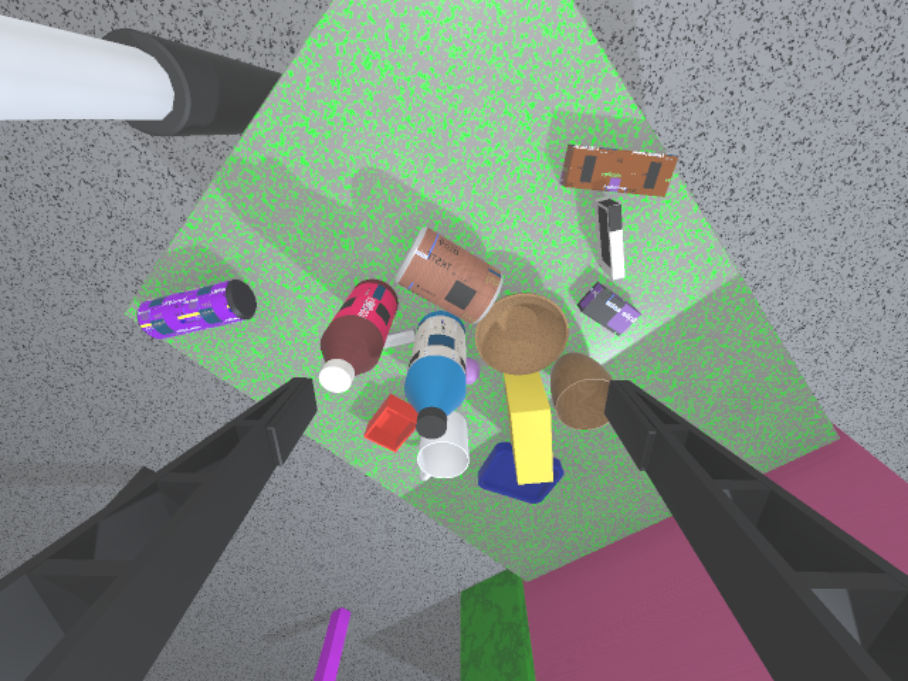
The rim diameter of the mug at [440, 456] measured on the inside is 7.3 cm.
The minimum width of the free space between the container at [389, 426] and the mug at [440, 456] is 1.2 cm.
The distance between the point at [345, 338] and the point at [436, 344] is 10.7 cm.
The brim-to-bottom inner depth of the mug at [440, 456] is 6.9 cm.
